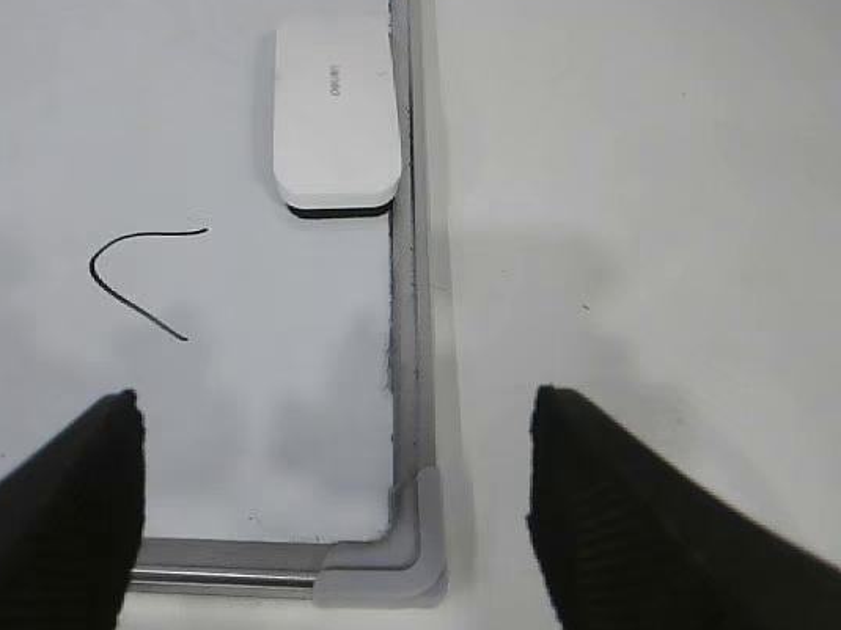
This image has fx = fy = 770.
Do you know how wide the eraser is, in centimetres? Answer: around 6.3 cm
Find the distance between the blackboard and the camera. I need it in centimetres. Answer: around 42.2 cm
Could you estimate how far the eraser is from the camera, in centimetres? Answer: around 40.4 cm
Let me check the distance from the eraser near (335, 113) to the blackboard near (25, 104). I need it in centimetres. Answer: around 17.0 cm
